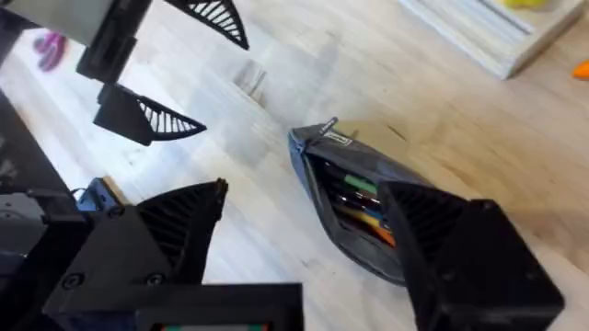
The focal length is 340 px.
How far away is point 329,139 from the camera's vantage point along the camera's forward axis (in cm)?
38.8

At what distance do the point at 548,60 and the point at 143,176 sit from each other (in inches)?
23.40

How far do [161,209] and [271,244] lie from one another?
0.337 metres

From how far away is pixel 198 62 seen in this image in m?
0.560

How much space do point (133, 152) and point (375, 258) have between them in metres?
0.456

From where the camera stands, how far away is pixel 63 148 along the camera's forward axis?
0.654 metres

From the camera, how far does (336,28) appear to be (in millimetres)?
477

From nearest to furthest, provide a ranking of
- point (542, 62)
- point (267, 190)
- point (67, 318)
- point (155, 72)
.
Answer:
point (67, 318) → point (542, 62) → point (267, 190) → point (155, 72)

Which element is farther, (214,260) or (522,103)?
(214,260)

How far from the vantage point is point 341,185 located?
39.4 centimetres

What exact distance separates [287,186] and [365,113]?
14.6 cm

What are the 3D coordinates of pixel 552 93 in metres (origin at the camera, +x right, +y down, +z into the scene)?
(0.280, -0.075, 0.370)

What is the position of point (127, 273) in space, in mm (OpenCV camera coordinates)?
(-56, 37, 109)

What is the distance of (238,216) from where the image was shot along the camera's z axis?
49.5 cm

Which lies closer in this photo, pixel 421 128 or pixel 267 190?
pixel 421 128

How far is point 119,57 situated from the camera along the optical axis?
301 millimetres

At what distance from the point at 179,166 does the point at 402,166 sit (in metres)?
0.355

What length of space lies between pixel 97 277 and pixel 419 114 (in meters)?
0.389

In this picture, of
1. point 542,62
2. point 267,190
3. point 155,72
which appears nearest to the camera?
point 542,62

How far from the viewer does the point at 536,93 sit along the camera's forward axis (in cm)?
37.6

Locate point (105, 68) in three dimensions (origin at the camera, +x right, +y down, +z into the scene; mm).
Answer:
(-173, -83, 301)

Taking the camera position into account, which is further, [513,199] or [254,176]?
[254,176]

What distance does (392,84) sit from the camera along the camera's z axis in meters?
0.437
